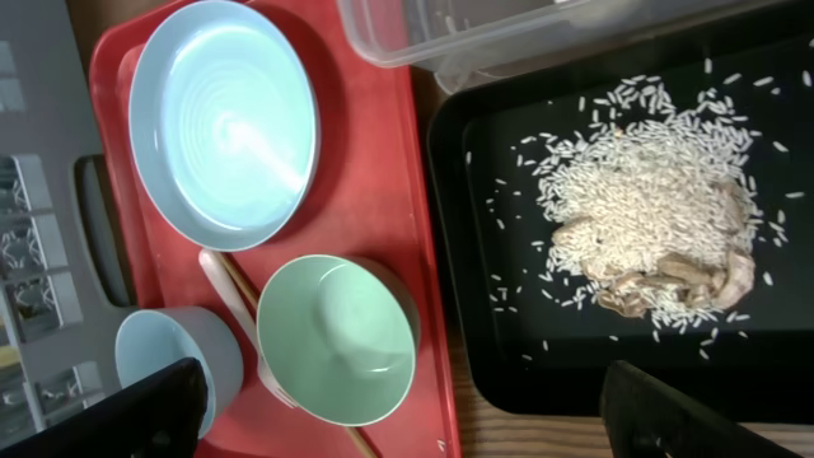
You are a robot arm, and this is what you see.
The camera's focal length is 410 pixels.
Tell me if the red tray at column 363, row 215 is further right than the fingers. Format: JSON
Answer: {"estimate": false}
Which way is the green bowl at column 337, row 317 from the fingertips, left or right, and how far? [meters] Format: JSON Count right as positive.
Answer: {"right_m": -0.052}
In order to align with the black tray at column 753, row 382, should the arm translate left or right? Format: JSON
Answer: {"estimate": "right"}
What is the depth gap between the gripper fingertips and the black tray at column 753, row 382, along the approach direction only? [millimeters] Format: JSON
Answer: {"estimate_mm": 95}
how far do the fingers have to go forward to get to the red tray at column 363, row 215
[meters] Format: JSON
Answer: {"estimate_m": 0.204}
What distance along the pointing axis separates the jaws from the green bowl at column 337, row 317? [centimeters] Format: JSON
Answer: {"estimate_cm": 18.9}
